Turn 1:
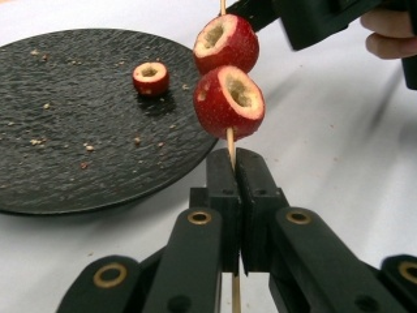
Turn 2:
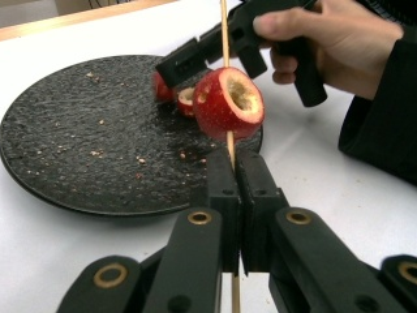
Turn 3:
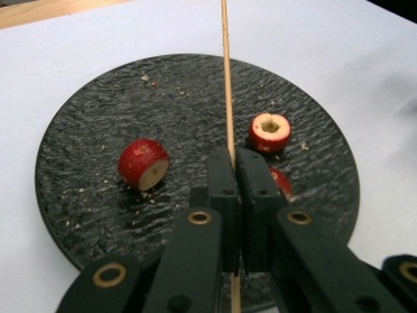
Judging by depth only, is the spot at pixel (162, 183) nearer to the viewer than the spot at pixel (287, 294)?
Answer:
nope
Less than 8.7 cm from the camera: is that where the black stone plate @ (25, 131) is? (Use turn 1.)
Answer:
nope
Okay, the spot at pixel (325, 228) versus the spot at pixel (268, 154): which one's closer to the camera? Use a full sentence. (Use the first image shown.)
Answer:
When the spot at pixel (325, 228) and the spot at pixel (268, 154) are compared by distance to the camera, the closer is the spot at pixel (325, 228).
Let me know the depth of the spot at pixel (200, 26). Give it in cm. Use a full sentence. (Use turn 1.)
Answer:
Seen from the camera, the spot at pixel (200, 26) lies at a depth of 35.2 cm.
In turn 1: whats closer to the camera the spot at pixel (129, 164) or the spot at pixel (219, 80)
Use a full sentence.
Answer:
Looking at the spot at pixel (129, 164) and the spot at pixel (219, 80), what sits nearer the lens is the spot at pixel (219, 80).
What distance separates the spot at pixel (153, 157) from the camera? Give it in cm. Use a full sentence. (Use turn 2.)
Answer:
The range from the camera to the spot at pixel (153, 157) is 22.0 cm.
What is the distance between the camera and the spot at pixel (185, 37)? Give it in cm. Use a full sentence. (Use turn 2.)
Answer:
The estimated depth of the spot at pixel (185, 37) from the camera is 41.3 cm.
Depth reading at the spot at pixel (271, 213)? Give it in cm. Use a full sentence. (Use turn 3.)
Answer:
From the lens, the spot at pixel (271, 213) is about 7.6 cm away.
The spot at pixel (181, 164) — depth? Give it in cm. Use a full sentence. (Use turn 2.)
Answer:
Relative to the camera, the spot at pixel (181, 164) sits at a depth of 21.5 cm.
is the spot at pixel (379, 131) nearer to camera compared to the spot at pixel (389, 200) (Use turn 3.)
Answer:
nope
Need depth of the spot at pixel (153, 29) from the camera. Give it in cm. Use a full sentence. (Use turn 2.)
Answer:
The spot at pixel (153, 29) has a depth from the camera of 42.0 cm.
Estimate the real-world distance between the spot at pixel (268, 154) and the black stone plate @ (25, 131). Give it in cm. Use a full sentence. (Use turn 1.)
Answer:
Measured point to point, the spot at pixel (268, 154) and the black stone plate @ (25, 131) are 17.5 cm apart.
